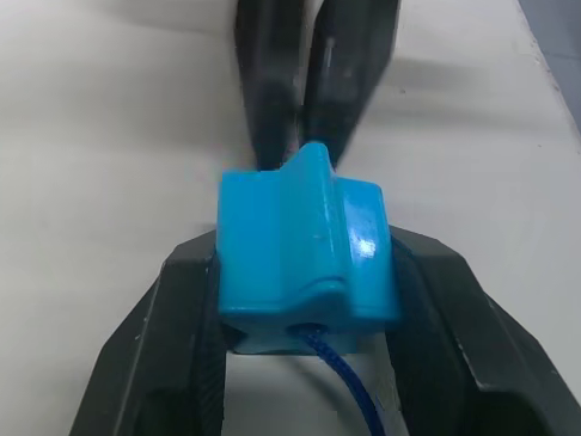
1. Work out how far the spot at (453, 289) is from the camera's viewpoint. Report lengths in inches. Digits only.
2.8
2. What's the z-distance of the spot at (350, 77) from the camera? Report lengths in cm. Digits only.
10.1
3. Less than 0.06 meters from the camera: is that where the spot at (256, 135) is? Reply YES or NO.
NO
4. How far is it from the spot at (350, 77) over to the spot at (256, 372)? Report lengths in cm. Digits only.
6.4
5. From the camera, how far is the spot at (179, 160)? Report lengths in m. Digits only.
0.114
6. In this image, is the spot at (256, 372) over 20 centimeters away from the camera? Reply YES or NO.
NO
